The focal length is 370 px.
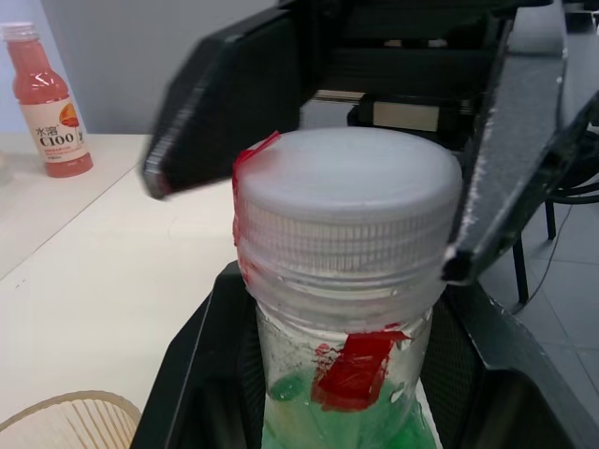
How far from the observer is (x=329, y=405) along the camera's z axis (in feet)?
0.210

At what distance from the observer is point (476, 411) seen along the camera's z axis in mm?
57

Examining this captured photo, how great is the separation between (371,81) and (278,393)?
82mm

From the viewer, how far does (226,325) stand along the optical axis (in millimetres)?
62

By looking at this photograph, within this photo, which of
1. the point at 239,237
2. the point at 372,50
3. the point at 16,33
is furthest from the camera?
the point at 16,33

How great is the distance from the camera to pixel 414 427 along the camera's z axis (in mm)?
72

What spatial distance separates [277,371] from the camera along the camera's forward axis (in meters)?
0.065

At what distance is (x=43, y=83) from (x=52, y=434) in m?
0.485

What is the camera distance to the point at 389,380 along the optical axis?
0.061 m

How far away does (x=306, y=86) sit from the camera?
0.325 feet

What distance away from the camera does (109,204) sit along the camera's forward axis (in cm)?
45.0

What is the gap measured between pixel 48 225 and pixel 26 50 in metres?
0.231

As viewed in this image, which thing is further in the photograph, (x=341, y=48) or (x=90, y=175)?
(x=90, y=175)

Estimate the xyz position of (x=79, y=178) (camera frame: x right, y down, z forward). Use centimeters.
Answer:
(-30.8, -6.3, 51.1)

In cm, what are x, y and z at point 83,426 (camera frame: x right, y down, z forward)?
(-8.6, 8.2, 14.6)

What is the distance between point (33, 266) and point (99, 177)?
19.6 centimetres

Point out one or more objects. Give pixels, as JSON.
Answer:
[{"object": "white cap", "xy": [352, 187]}]

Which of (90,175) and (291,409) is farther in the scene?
(90,175)
